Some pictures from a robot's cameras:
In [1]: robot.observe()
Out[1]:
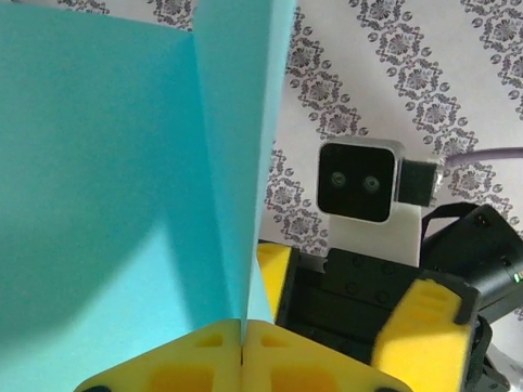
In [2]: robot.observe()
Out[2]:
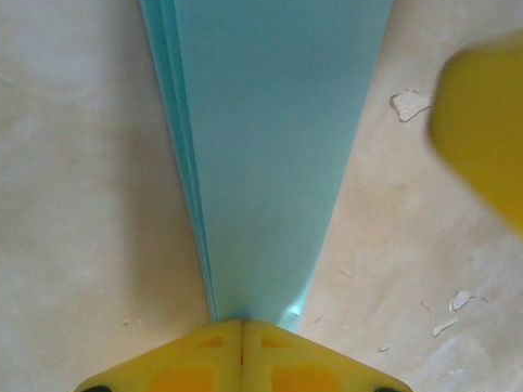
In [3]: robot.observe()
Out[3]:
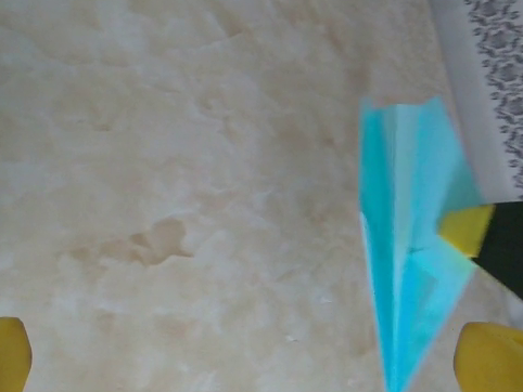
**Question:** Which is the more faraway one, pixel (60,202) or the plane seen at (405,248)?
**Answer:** The plane seen at (405,248)

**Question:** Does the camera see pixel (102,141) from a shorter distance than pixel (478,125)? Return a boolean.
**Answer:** True

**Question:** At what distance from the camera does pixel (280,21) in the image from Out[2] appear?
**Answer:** 2.8 inches

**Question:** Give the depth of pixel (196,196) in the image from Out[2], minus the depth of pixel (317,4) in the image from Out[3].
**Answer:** -15.2 inches

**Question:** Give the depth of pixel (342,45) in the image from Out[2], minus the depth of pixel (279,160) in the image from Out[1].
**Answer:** -24.6 inches

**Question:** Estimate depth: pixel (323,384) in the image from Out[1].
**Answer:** 2.9 inches

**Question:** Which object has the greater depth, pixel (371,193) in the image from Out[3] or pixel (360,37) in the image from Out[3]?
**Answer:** Pixel (360,37) in the image from Out[3]

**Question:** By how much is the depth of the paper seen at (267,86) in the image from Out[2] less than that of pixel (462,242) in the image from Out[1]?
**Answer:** 7.8 inches

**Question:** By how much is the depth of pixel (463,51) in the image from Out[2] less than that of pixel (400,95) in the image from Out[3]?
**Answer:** 19.7 inches

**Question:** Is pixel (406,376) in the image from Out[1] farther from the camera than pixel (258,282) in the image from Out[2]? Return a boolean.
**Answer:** True

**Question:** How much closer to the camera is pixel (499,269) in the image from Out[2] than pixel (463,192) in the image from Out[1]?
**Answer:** 21.3 inches

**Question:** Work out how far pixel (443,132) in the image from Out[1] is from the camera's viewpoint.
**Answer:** 26.2 inches

